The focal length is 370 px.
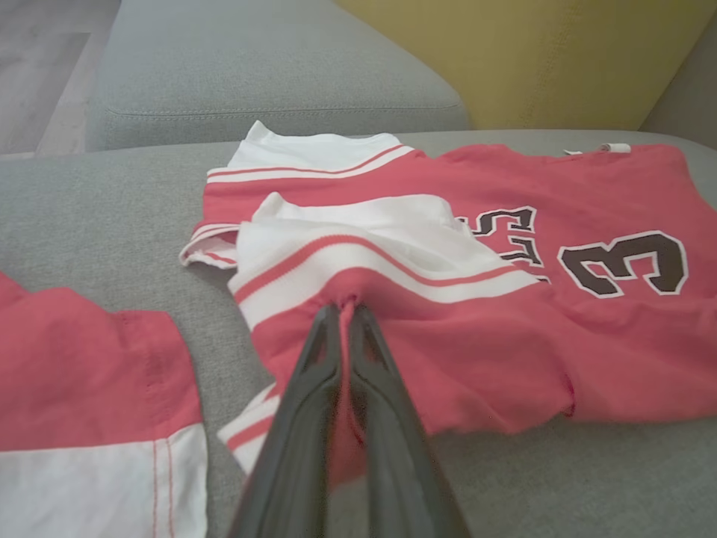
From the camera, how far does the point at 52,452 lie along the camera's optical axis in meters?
0.111

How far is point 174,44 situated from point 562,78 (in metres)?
0.563

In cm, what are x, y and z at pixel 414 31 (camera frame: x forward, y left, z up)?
(76.8, -11.4, 49.1)

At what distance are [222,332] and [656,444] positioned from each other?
0.198 meters

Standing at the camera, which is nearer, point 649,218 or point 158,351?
point 158,351

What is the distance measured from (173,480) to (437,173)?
232 mm

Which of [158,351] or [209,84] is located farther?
[209,84]

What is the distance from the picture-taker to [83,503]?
0.105m

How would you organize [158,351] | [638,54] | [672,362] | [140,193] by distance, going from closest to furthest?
[158,351] < [672,362] < [140,193] < [638,54]

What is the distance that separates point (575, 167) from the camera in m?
0.314

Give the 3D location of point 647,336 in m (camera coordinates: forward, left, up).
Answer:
(0.172, -0.136, -0.032)

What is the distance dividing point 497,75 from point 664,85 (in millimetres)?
294

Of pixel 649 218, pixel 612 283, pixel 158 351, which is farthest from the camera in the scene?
pixel 649 218

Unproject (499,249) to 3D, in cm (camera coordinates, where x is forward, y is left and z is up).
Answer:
(21.3, -8.0, 1.1)

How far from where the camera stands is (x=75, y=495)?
4.15 inches

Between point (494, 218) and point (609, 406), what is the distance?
0.418 ft

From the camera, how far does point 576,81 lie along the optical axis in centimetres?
54.9

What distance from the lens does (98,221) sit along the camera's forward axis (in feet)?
0.683

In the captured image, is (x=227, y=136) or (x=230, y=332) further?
(x=227, y=136)

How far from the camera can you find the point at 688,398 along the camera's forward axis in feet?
0.513

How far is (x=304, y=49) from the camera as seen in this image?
0.559 m

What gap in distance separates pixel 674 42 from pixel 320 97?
54.6cm

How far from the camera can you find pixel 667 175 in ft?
1.015
